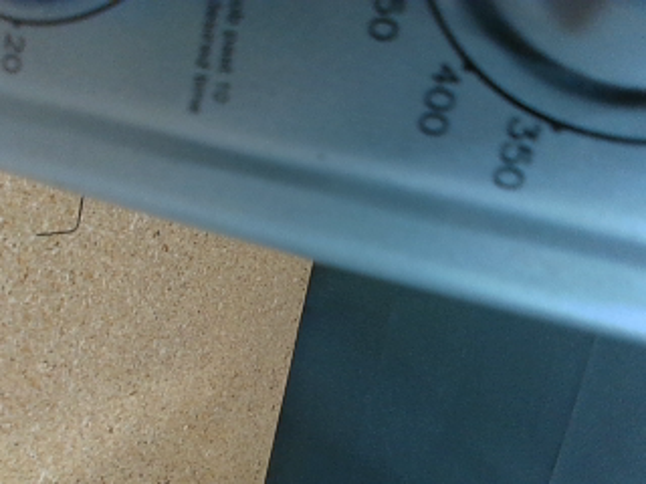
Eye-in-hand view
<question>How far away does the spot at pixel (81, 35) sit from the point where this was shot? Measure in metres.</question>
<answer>0.065 m, roughly.</answer>
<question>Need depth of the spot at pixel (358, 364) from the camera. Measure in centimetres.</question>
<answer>Somewhere near 44.2 cm.</answer>
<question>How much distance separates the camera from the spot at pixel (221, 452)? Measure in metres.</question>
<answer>Around 0.398 m.</answer>
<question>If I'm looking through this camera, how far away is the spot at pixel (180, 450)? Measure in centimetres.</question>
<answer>I'd say 35.2 cm.</answer>
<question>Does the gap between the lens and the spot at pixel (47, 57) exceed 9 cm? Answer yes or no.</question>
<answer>No</answer>
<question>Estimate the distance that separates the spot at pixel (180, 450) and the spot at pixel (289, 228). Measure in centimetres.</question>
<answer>It's about 32.5 cm.</answer>
